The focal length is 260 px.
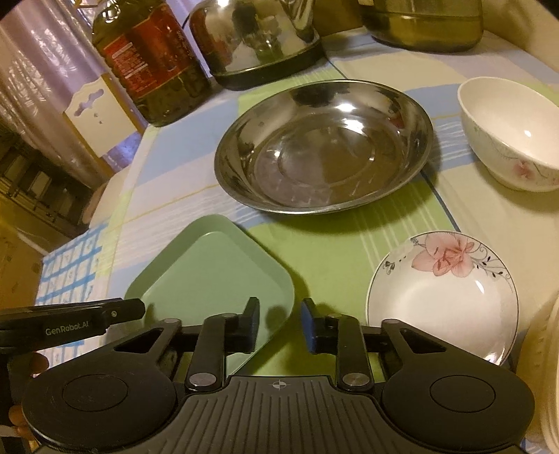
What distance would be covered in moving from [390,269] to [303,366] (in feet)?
0.268

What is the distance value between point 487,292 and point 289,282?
0.136 m

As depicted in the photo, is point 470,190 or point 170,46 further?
point 170,46

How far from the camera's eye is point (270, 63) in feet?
1.130

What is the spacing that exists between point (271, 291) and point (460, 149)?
21.1 centimetres

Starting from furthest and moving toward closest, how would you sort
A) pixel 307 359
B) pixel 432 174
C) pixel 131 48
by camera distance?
pixel 131 48, pixel 432 174, pixel 307 359

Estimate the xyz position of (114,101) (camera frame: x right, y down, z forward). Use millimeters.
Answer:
(-787, -677, 958)

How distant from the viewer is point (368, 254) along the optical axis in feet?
0.570

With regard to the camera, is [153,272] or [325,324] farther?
[153,272]

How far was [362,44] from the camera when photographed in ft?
1.196

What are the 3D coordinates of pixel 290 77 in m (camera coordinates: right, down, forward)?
(0.025, -0.267, 0.366)

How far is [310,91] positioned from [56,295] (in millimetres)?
1199

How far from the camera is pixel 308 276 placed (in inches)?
7.16

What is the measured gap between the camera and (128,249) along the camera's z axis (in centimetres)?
27.4

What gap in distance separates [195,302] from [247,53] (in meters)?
0.374

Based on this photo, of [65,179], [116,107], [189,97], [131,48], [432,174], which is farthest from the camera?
[65,179]

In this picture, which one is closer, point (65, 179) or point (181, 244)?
point (181, 244)

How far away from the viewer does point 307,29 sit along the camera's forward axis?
1.051ft

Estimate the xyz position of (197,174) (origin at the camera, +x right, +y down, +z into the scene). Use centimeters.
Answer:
(-9.3, -8.0, 29.7)

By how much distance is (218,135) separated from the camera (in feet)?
1.094

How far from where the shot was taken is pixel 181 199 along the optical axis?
28.2cm

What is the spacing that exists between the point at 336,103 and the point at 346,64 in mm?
156

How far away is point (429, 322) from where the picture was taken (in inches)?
5.30
